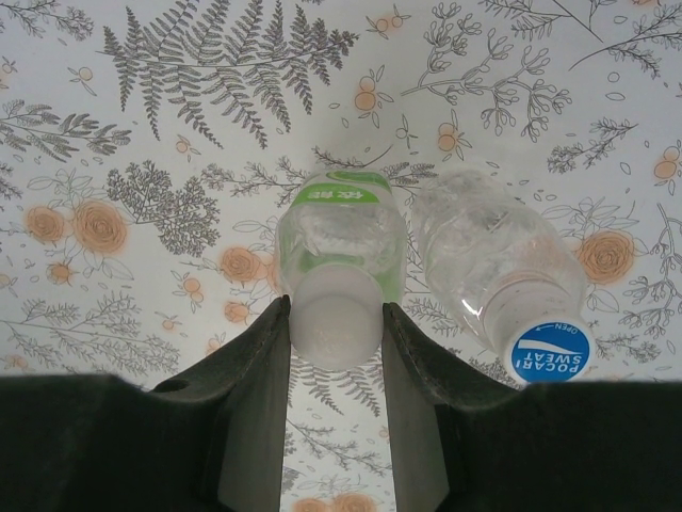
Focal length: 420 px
The vertical direction in the picture that takes the green label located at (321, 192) to the white cap located at (337, 301) is down.
The bottle located at (342, 232) reaches the green label located at (321, 192) after moving, by the camera's directions, 9 millimeters to the left, 18 millimeters up and 13 millimeters forward.
